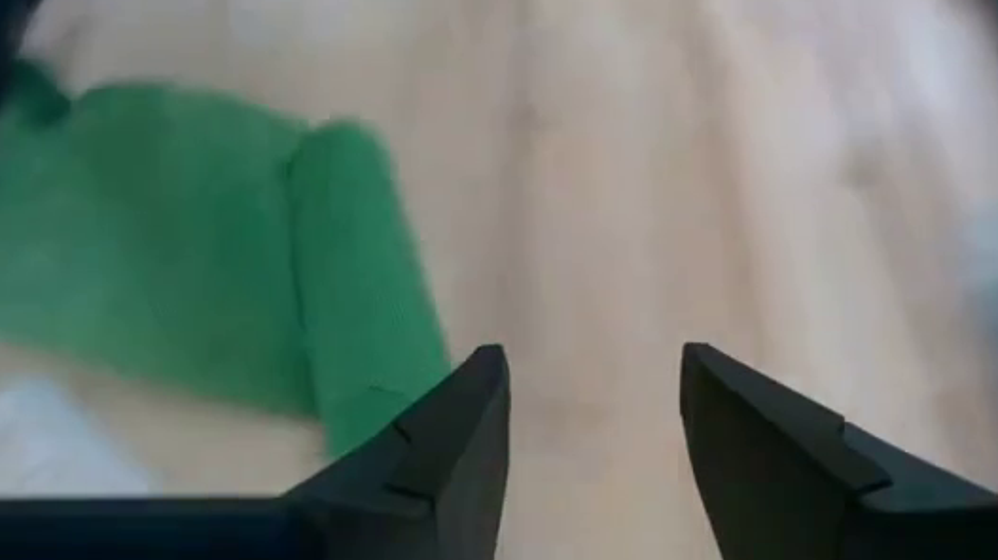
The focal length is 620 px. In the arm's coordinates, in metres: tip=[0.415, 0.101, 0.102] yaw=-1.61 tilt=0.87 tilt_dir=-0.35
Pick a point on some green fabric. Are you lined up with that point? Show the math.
Green fabric: pixel (173, 233)
Where the gripper would land, going straight down: (455, 468)
Error right in the image ≈ -0.098 m
Error up in the image ≈ 0.063 m
Image right, in the arm's axes = (cos(yaw), sin(yaw)) = (cos(-1.61), sin(-1.61)) = (-0.039, -0.999)
Image up, in the arm's axes = (-sin(yaw), cos(yaw)) = (0.999, -0.039)
Move = error right × image right + error up × image up = -0.098 × (-0.039, -0.999) + 0.063 × (0.999, -0.039) = (0.067, 0.095) m
Target = tip + move = (0.415, 0.101) + (0.067, 0.095) = (0.482, 0.196) m
Length of the move = √(0.067² + 0.095²) = 0.116 m
Lined up (within 0.02 m)? 0.116 ≥ 0.02, so no
